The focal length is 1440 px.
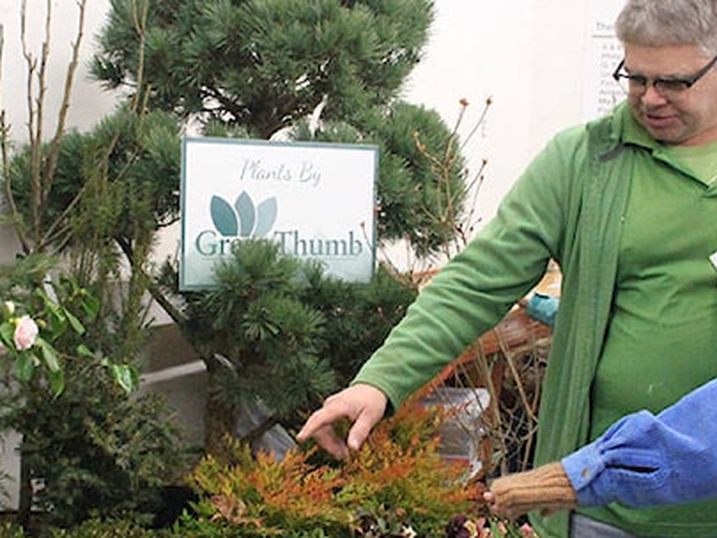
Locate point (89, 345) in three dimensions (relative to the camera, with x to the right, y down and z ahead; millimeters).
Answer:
(-676, 194, 3588)

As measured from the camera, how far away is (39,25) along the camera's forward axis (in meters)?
4.17

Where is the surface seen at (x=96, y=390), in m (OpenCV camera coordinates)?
(-0.65, 0.30, 3.54)

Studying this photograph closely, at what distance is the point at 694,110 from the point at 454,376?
2.43m

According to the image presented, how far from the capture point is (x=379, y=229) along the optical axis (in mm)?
4157

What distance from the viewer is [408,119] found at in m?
4.13

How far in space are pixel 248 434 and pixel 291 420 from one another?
0.14 metres

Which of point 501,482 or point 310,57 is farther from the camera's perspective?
point 310,57

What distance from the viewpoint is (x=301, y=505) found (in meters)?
3.63

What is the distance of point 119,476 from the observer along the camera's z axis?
361 cm

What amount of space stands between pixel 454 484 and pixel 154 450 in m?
0.93

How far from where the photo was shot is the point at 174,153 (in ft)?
12.3

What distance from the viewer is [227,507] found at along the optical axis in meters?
3.60

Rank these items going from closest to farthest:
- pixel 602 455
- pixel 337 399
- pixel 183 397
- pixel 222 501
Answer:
pixel 602 455, pixel 337 399, pixel 222 501, pixel 183 397

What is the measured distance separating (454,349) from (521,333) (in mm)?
2197

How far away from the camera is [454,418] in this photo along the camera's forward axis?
14.8 ft

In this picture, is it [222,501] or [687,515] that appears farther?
[222,501]

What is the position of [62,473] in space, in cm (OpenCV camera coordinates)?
(-72, 50, 349)

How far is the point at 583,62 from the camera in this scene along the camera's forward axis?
26.7ft

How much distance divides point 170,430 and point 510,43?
15.8 ft

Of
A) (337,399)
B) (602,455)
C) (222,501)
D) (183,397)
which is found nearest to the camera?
(602,455)

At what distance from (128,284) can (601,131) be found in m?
1.73

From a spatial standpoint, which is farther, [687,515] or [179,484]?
[179,484]
